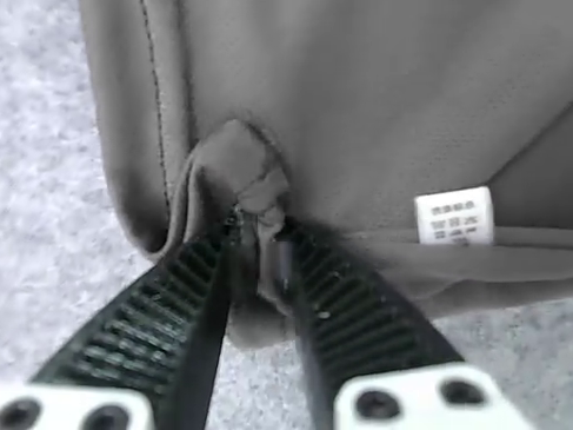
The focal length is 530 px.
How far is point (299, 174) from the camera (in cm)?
11.8
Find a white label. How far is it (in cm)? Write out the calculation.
Pixel: (455, 215)
Edges: (416, 223), (492, 215)
Size in the image = sqrt((492 - 416)**2 + (223 - 215)**2) = 76 px
Real size ~ 1.7 cm
Distance from the camera = focal length * real size / size in the image = 530 * 1.7 / 76 = 11.9 cm
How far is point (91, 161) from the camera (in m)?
0.121
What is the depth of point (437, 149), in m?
0.115
